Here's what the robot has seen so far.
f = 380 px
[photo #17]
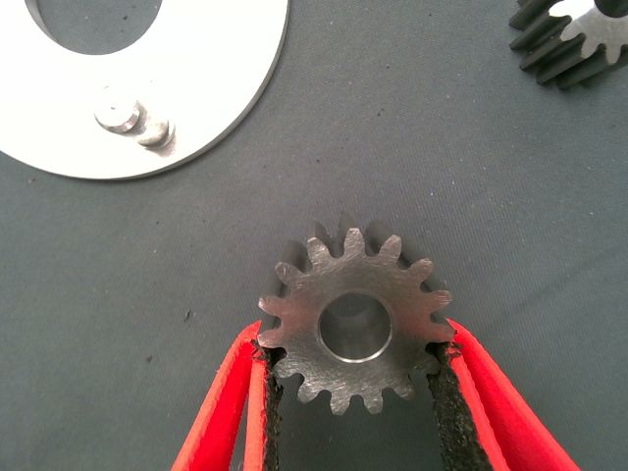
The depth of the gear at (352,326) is 3.5 inches.
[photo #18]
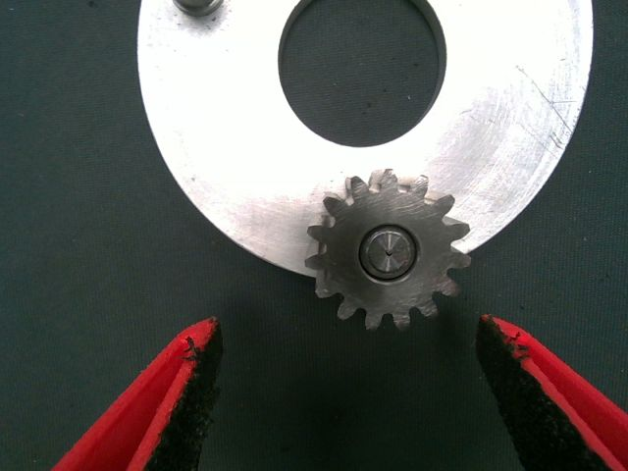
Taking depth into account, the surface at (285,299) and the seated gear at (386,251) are 2.0 inches apart.
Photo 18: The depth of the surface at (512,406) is 3.2 inches.
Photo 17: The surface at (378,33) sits 5.5 inches from the camera.
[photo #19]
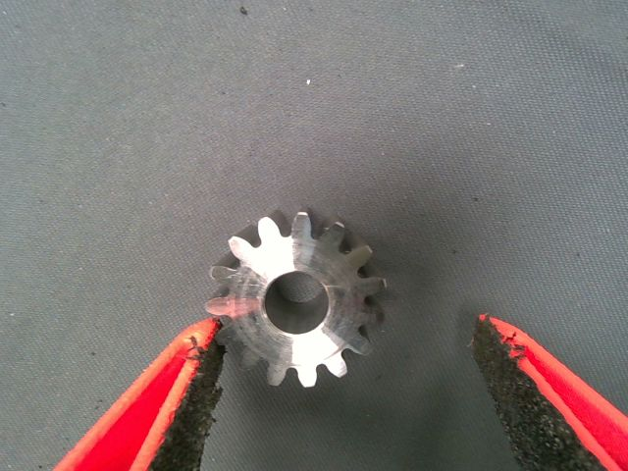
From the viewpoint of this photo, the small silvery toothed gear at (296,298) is 4.3 inches away.
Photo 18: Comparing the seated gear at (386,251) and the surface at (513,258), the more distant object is the surface at (513,258).
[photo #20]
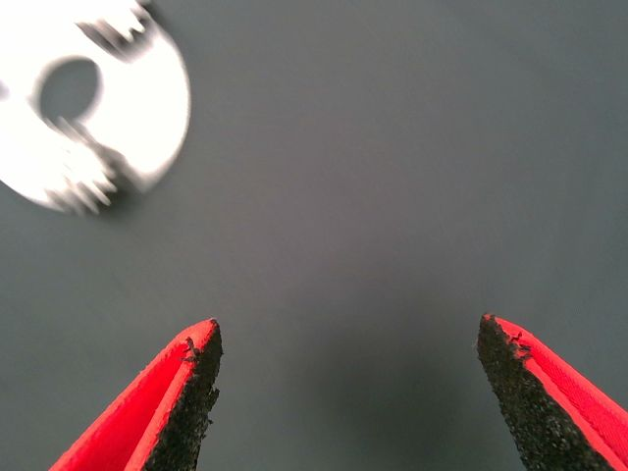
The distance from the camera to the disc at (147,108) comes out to 8.9 inches.
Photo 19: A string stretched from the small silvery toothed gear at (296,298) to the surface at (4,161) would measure 3.6 inches.
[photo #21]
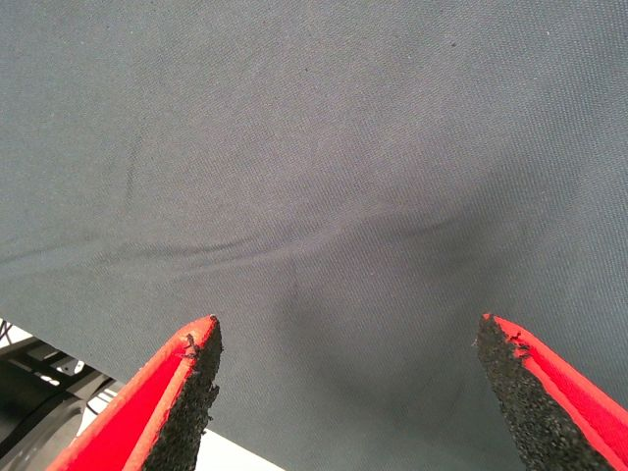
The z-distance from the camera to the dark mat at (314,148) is 5.5 inches.
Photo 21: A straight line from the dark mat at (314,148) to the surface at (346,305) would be 2.5 inches long.
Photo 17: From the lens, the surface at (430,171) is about 5.7 inches away.
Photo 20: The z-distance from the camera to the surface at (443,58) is 9.0 inches.
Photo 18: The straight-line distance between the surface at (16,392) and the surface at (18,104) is 4.2 inches.
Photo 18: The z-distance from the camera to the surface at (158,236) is 5.2 inches.
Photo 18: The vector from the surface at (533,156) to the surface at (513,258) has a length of 1.4 inches.
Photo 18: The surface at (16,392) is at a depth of 5.6 inches.
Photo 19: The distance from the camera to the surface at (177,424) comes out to 2.6 inches.
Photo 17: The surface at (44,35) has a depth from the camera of 5.2 inches.
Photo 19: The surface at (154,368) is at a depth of 2.9 inches.
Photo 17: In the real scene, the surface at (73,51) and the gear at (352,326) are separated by 5.6 inches, point to point.
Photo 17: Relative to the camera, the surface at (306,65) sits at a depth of 5.5 inches.
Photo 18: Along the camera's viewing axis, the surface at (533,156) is 4.6 inches out.
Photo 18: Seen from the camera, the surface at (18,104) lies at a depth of 4.9 inches.
